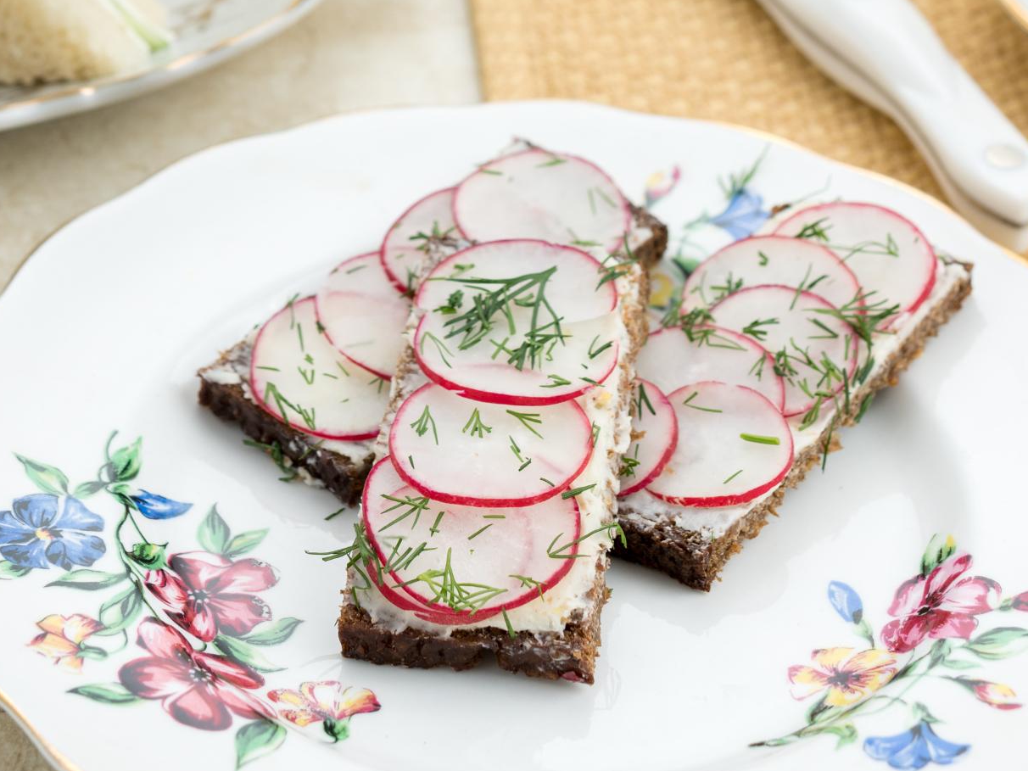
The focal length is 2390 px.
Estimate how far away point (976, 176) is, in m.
0.461
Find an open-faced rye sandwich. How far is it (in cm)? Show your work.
Location: (465, 411)
Edge pixels: (429, 661), (505, 152)
Size in pixels = sqrt((505 - 429)**2 + (661 - 152)**2) = 515 px
Real size ~ 8.4 cm
Depth = focal length * real size / size in pixels = 2390 * 8.4 / 515 = 39.0 cm
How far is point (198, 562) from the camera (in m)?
0.391
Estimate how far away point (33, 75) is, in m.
0.488
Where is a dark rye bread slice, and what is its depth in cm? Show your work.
Location: (309, 445)
Edge pixels: (251, 438), (662, 252)
Size in pixels = sqrt((662 - 251)**2 + (438 - 252)**2) = 451 px
Real size ~ 7.7 cm
Depth = focal length * real size / size in pixels = 2390 * 7.7 / 451 = 40.8 cm
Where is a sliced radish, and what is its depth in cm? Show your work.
Location: (465, 547)
Edge pixels: (365, 530), (570, 564)
Size in pixels = sqrt((570 - 365)**2 + (564 - 530)**2) = 208 px
Real size ~ 3.2 cm
Depth = focal length * real size / size in pixels = 2390 * 3.2 / 208 = 36.8 cm
